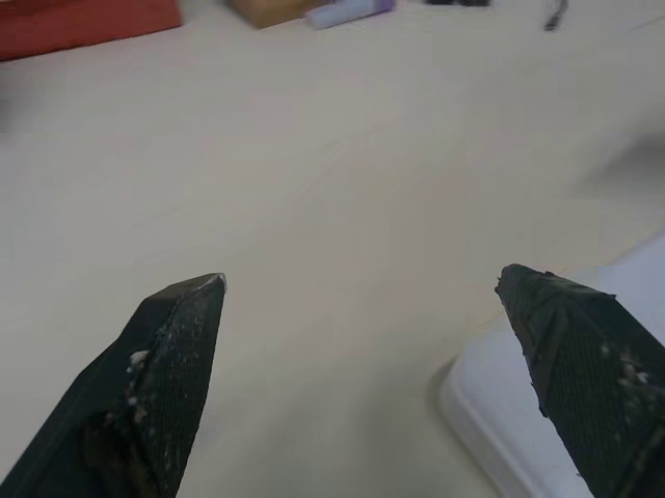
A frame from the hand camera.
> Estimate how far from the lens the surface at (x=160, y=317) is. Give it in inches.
2.8 in
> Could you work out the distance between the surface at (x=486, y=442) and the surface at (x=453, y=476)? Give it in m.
0.021 m
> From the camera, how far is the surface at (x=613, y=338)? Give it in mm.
65 mm
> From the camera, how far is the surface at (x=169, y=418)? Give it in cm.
6.8 cm
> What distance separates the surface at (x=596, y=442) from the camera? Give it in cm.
6.8 cm
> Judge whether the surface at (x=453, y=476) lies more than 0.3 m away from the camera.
no
